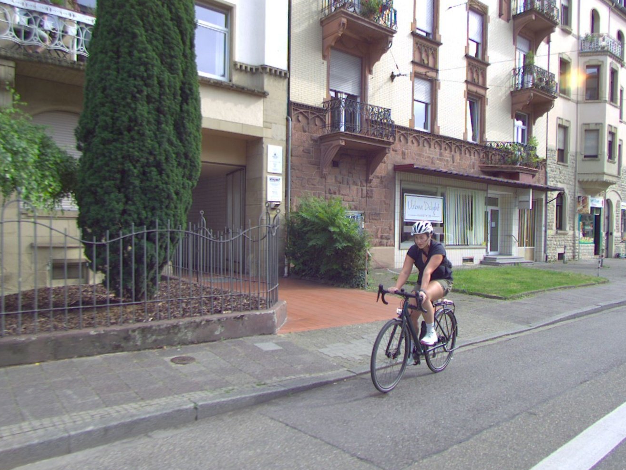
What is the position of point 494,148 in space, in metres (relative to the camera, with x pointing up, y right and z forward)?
(3.68, 8.06, 21.20)

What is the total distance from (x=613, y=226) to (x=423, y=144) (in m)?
19.1

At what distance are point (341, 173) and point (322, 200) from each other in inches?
132

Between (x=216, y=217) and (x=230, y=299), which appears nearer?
(x=230, y=299)

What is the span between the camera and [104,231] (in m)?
5.48

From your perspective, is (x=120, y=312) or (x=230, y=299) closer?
(x=120, y=312)

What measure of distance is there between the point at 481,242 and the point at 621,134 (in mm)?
13540

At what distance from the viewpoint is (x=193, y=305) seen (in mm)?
6502

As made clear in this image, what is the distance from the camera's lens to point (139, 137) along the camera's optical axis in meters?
5.93

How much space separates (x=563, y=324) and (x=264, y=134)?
8.71 m

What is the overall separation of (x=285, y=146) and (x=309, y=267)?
3602 mm

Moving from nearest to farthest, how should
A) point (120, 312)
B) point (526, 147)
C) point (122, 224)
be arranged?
point (120, 312), point (122, 224), point (526, 147)

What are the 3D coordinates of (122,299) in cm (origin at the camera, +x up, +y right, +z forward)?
(-89, -276, 678)

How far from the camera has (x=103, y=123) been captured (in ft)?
19.0

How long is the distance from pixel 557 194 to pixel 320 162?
632 inches

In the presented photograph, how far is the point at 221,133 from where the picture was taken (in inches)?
528

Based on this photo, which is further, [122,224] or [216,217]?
[216,217]

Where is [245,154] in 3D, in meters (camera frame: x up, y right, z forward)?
(2.30, -2.00, 14.03)

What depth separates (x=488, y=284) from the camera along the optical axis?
11.9 m

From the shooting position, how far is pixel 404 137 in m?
17.4

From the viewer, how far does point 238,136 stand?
45.3 ft

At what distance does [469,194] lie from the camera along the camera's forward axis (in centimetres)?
2014

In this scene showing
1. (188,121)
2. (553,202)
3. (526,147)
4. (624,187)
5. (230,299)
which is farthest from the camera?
(624,187)
